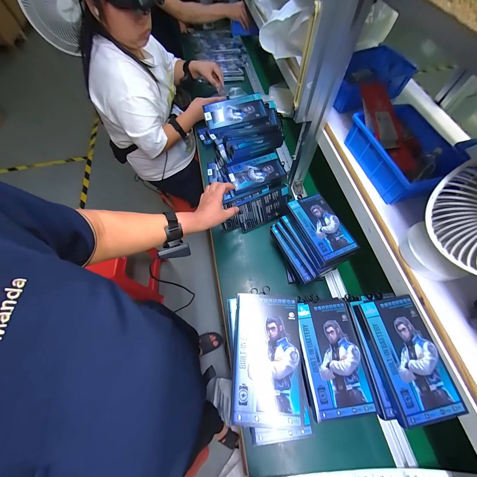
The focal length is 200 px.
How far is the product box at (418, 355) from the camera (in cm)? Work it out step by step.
Endpoints: (386, 298), (435, 422)
Real size: about 20.6 cm
Size in the image = sqrt((435 - 386)^2 + (422 - 298)^2) = 133 px
Distance = focal length * real size / size in the image = 200 * 20.6 / 133 = 31.0 cm
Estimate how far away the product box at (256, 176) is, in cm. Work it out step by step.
Endpoints: (229, 181), (281, 165)
Real size: about 16.7 cm
Size in the image = sqrt((281 - 229)^2 + (181 - 165)^2) = 54 px
Distance = focal length * real size / size in the image = 200 * 16.7 / 54 = 61.9 cm
